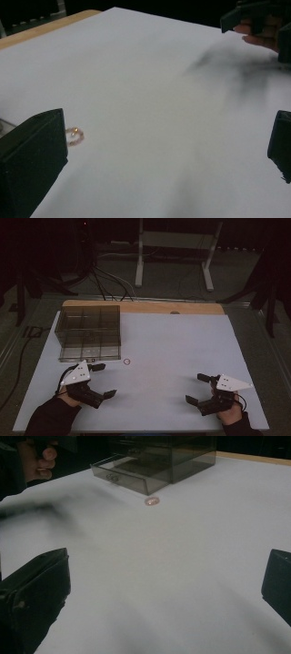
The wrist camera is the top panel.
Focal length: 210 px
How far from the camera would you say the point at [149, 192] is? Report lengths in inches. approx. 7.3 inches
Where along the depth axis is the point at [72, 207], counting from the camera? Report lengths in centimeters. approx. 17.2 centimeters
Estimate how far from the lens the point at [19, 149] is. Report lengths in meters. approx. 0.061 meters
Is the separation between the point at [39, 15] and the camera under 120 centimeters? no
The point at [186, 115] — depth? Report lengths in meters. approx. 0.268 meters
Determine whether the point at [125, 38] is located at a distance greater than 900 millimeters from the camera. no
